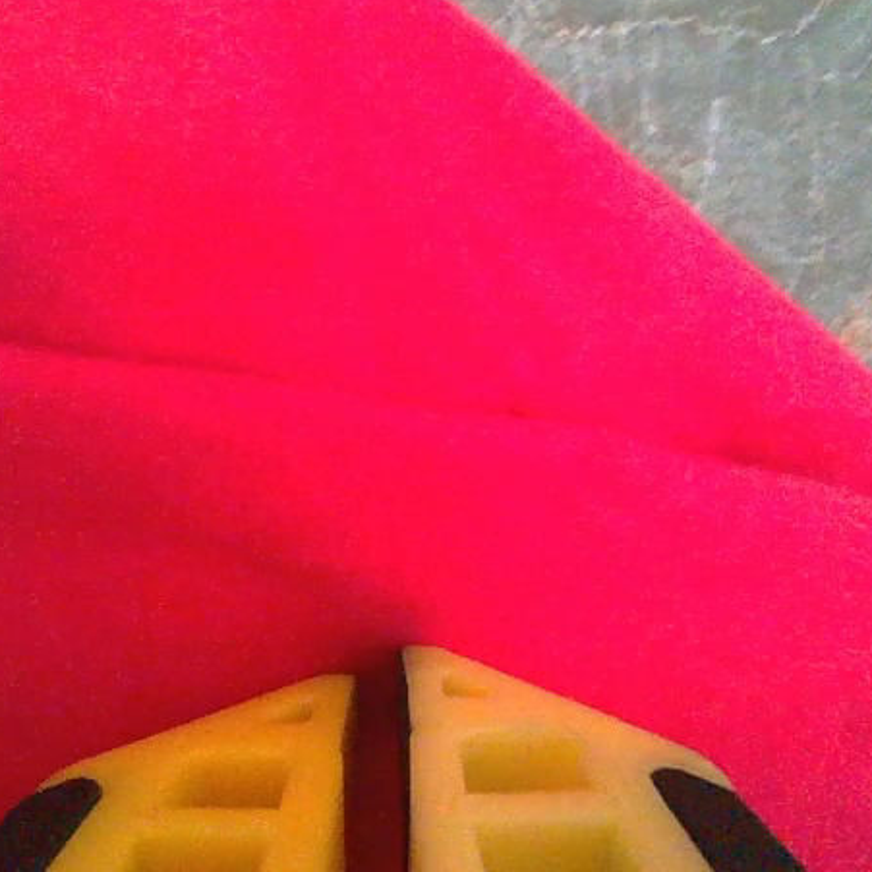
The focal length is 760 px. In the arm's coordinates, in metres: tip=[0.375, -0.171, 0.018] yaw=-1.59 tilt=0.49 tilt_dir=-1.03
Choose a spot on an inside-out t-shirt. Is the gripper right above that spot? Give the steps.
Inside-out t-shirt: at (240, 331)
Going straight down, the gripper lands at: (375, 691)
Offset right in the picture ≈ -0.015 m
Offset up in the picture ≈ 0.045 m
Picture right, in the arm's axes = (cos(yaw), sin(yaw)) = (cos(-1.59), sin(-1.59)) = (-0.019, -1.000)
Picture up, in the arm's axes = (-sin(yaw), cos(yaw)) = (1.000, -0.019)
Move = offset right × picture right + offset up × picture up = -0.015 × (-0.019, -1.000) + 0.045 × (1.000, -0.019) = (0.045, 0.014) m
Target = tip + move = (0.375, -0.171) + (0.045, 0.014) = (0.420, -0.157) m
Distance to move = √(0.045² + 0.014²) = 0.047 m
Lined up (within 0.02 m)? 0.047 ≥ 0.02, so no
